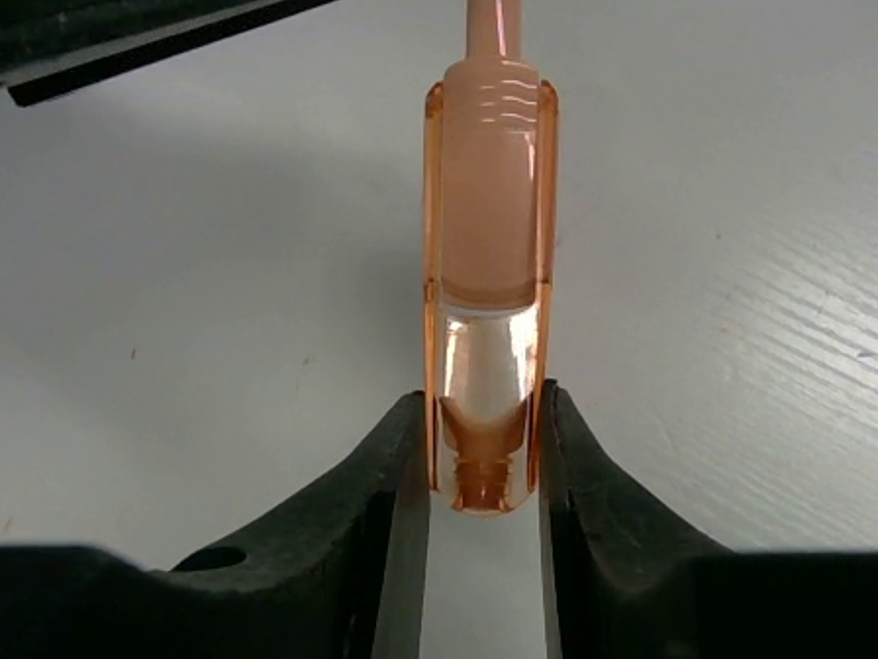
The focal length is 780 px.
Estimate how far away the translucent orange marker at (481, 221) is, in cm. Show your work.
Real size ~ 2.5 cm
Edges: (425, 221), (553, 223)
Apparent size = sqrt((553 - 425)**2 + (223 - 221)**2) = 128 px
Depth = focal length * real size / apparent size = 780 * 2.5 / 128 = 15.2 cm
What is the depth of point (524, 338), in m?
0.145
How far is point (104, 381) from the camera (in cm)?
23.8
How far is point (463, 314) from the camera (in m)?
0.146
